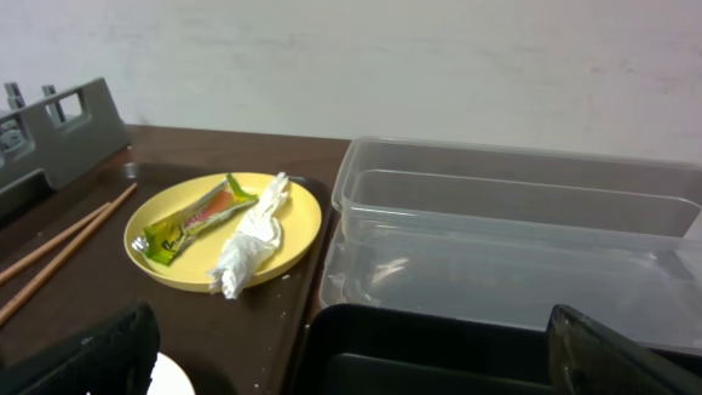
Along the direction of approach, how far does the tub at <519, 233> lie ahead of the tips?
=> 22.4 cm
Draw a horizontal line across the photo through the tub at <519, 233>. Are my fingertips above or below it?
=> Below
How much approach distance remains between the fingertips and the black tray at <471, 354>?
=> 12.1 cm
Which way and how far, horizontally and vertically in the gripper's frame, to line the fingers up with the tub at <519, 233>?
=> Right by 14.9 cm / down by 10.0 cm
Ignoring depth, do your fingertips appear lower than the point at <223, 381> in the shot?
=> No
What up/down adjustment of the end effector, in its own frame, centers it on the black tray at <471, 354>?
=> Down by 13.3 cm
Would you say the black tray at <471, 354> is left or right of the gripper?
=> Right
